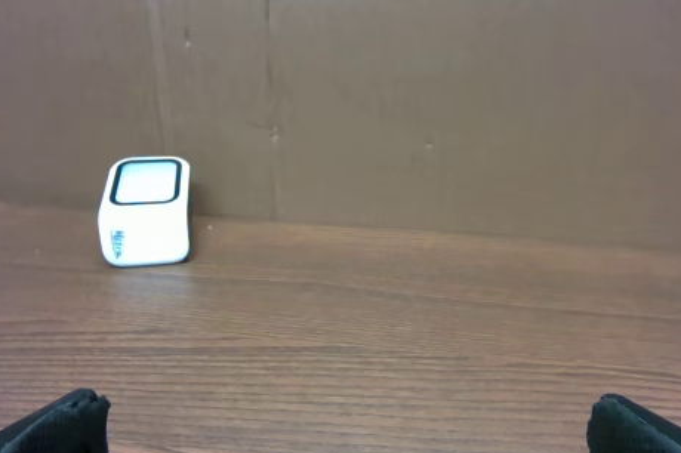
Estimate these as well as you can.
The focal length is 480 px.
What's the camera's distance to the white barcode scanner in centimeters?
About 51.8 cm.
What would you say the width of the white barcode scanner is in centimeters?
About 9.0 cm.
